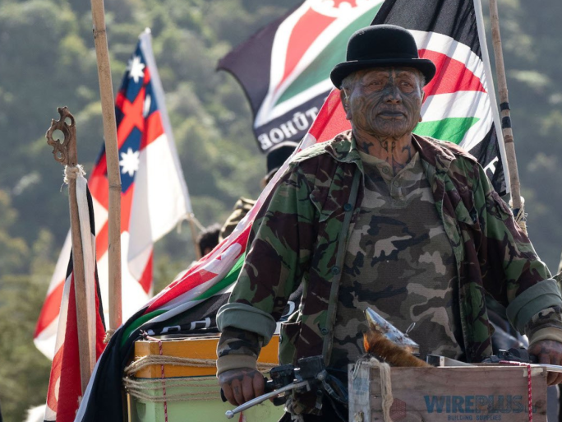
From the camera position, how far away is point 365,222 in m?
10.0

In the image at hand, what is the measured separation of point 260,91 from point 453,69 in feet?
37.9

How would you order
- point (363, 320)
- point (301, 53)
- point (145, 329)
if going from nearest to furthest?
1. point (363, 320)
2. point (145, 329)
3. point (301, 53)

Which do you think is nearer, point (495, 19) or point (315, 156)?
point (315, 156)

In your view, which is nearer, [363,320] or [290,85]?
[363,320]

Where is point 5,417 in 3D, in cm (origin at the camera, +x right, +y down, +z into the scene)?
(-475, 355, 5087)

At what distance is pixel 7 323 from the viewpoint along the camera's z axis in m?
56.0

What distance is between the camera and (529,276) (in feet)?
33.9

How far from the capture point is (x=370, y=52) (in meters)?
10.2

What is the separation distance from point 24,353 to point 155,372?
40.7m

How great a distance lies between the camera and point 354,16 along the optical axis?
78.8 feet

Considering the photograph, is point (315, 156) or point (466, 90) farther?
point (466, 90)

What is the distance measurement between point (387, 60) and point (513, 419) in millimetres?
1917

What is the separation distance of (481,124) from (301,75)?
10770 millimetres

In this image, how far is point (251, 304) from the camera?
9.97m

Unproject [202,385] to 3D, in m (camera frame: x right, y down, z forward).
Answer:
(-0.33, 0.73, 12.37)

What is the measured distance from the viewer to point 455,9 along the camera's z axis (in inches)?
572

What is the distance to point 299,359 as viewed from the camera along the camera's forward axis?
32.1 ft

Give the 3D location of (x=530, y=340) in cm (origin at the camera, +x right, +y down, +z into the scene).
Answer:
(86, 45, 1016)

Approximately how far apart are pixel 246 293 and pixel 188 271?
354 centimetres

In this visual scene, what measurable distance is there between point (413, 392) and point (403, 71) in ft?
6.82

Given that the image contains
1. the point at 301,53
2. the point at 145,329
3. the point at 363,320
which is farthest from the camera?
the point at 301,53

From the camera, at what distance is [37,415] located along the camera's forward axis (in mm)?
22977
